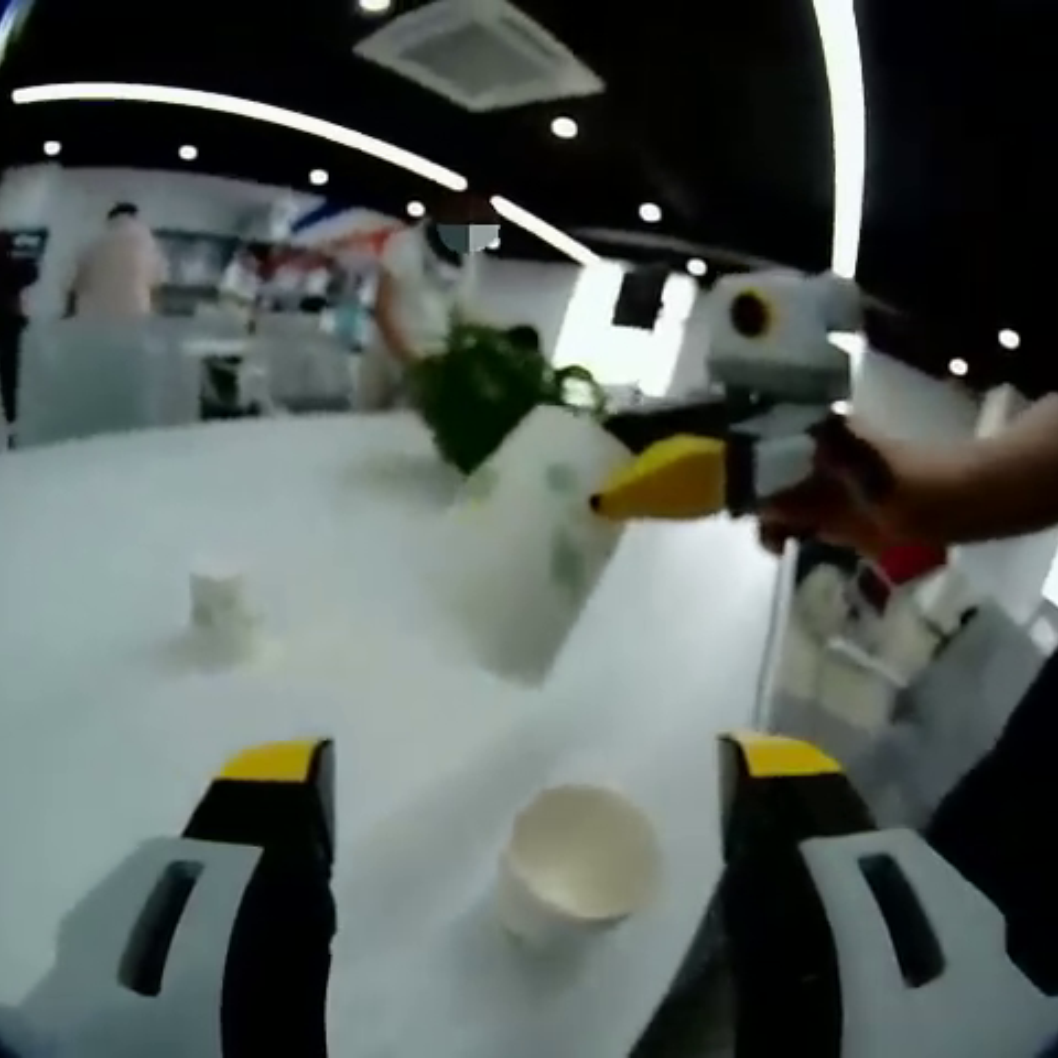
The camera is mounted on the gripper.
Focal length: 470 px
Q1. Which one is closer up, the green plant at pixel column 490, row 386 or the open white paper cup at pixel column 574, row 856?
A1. The open white paper cup is closest.

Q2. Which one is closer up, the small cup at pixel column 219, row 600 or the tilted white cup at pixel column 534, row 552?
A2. The tilted white cup is closest.

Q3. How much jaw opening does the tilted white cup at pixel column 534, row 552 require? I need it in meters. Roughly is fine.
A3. About 0.06 m, judging by the image.

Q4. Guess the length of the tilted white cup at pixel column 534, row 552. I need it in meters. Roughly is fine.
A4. I'd put the tilted white cup at pixel column 534, row 552 at 0.08 m.

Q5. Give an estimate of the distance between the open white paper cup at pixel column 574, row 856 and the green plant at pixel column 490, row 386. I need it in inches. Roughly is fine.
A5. My estimate is 25 in.

